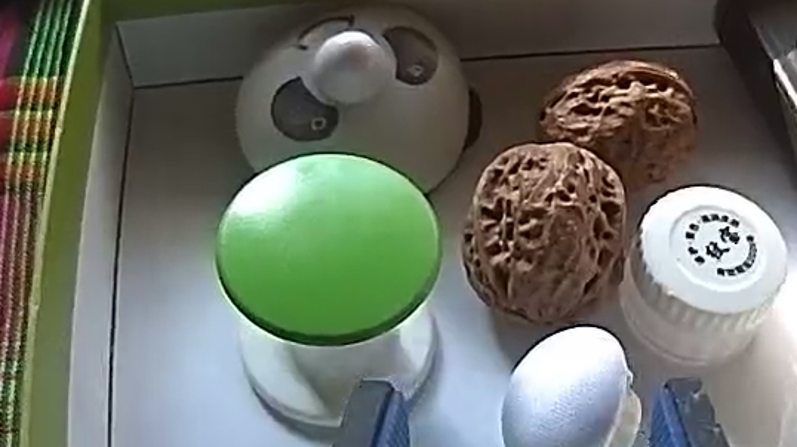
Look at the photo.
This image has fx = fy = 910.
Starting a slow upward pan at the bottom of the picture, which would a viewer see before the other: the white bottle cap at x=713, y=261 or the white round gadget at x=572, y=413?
The white round gadget.

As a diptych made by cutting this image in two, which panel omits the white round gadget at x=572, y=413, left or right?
Left.

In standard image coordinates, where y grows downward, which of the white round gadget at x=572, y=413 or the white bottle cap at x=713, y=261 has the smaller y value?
The white bottle cap.

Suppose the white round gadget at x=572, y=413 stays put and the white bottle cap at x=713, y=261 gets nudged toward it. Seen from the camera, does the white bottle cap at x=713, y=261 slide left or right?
Left.

